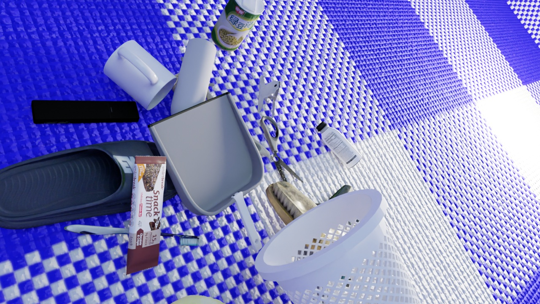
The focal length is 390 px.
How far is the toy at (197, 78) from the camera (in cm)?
73.2
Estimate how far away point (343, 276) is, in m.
0.732
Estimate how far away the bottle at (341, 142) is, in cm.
84.0
